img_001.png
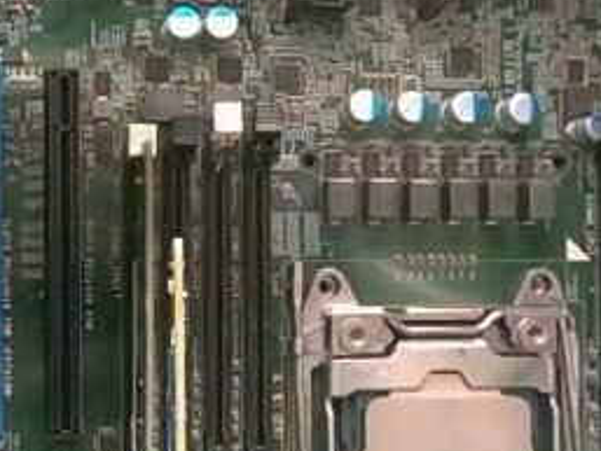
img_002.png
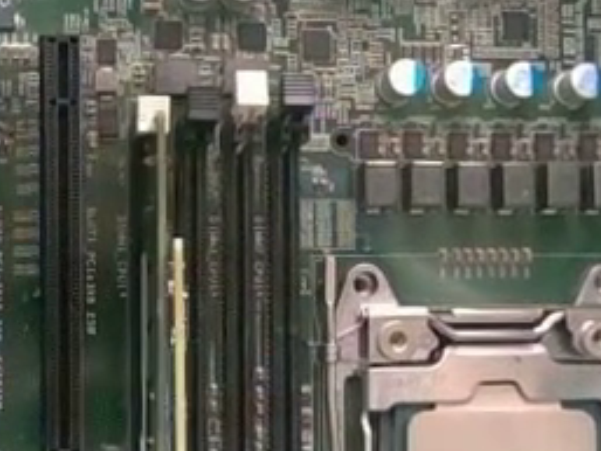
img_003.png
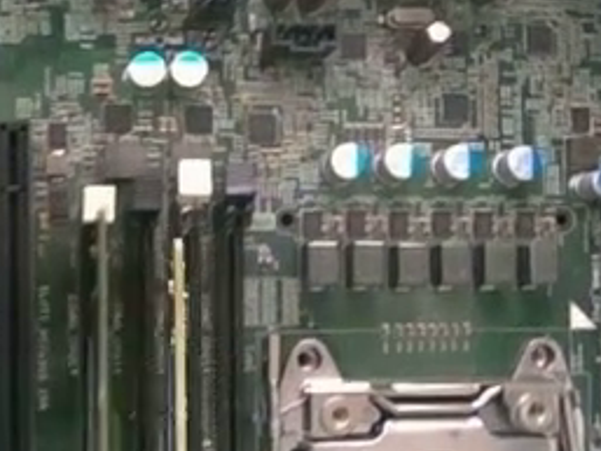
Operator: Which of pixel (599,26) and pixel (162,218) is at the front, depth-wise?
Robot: Pixel (162,218) is closest.
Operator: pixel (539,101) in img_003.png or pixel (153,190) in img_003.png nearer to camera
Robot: The closer one is pixel (153,190) in img_003.png.
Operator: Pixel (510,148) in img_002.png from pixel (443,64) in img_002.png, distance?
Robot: Best guess: 1.0 inches.
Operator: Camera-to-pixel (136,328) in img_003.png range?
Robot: Pixel (136,328) in img_003.png sits about 8.0 inches away.
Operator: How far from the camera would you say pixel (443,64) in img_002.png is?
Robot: About 8.8 inches from the camera.
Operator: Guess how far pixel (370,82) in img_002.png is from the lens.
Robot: Estimated at 8.6 inches.
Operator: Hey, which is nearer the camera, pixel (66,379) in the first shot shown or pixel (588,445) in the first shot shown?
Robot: That's pixel (66,379) in the first shot shown.
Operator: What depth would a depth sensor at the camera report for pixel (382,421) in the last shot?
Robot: Around 8.5 inches.
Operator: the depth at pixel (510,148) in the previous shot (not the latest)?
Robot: I'd say 8.8 inches.
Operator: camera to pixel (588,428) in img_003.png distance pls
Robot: That's 9.2 inches.
